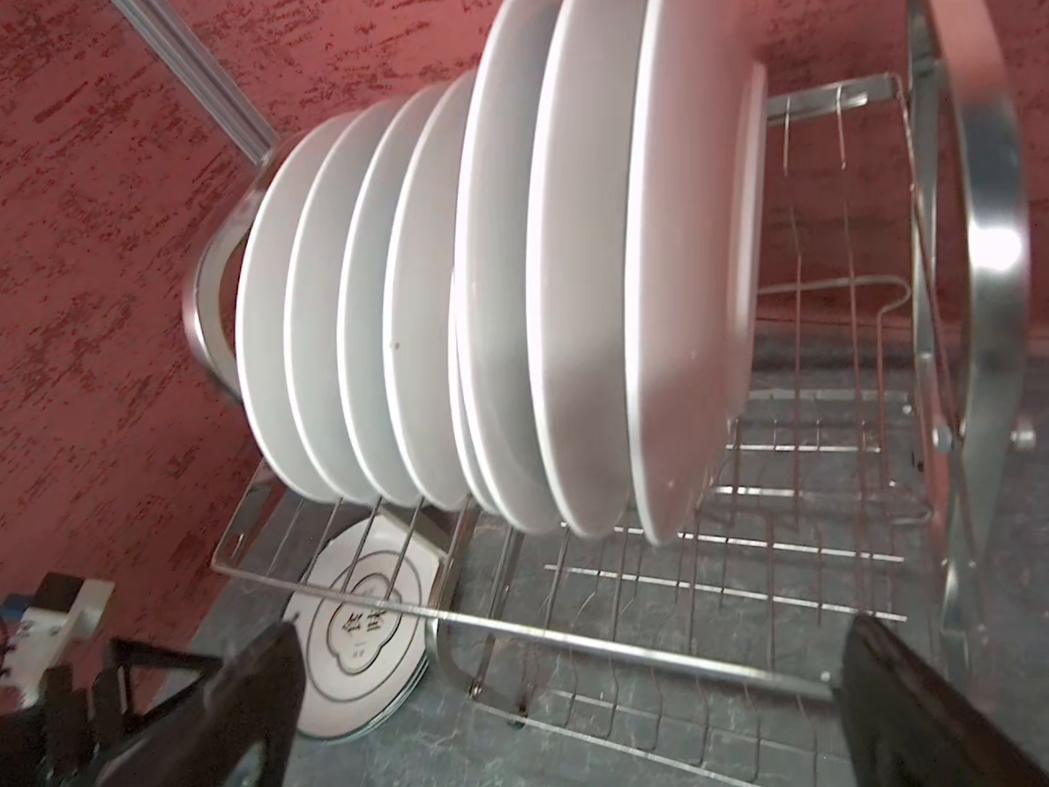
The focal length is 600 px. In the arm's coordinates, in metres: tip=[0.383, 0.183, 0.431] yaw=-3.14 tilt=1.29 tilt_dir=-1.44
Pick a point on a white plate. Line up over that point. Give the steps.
White plate: pixel (581, 155)
Spot straight below the gripper: below the image
Error right in the image: about 0.015 m
Error up in the image: about 0.095 m
Image right, in the arm's axes = (cos(yaw), sin(yaw)) = (cos(-3.14), sin(-3.14)) = (-1.000, -0.002)
Image up, in the arm's axes = (-sin(yaw), cos(yaw)) = (0.002, -1.000)
Move = error right * image right + error up * image up = 0.015 * (-1.000, -0.002) + 0.095 * (0.002, -1.000) = (-0.015, -0.095) m
Target = tip + move = (0.383, 0.183) + (-0.015, -0.095) = (0.368, 0.088) m
Distance to move = sqrt((-0.015)^2 + (-0.095)^2) = 0.096 m
Lined up to begin with (within 0.02 m)? 0.096 >= 0.02, so no
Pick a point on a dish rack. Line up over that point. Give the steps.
Dish rack: pixel (681, 689)
Spot straight below the gripper: below the image
Error right in the image: about -0.080 m
Error up in the image: about 0.115 m
Image right, in the arm's axes = (cos(yaw), sin(yaw)) = (cos(-3.14), sin(-3.14)) = (-1.000, -0.002)
Image up, in the arm's axes = (-sin(yaw), cos(yaw)) = (0.002, -1.000)
Move = error right * image right + error up * image up = -0.080 * (-1.000, -0.002) + 0.115 * (0.002, -1.000) = (0.080, -0.115) m
Target = tip + move = (0.383, 0.183) + (0.080, -0.115) = (0.463, 0.068) m
Distance to move = sqrt(0.080^2 + (-0.115)^2) = 0.140 m
Lined up to begin with (within 0.02 m)? 0.140 >= 0.02, so no
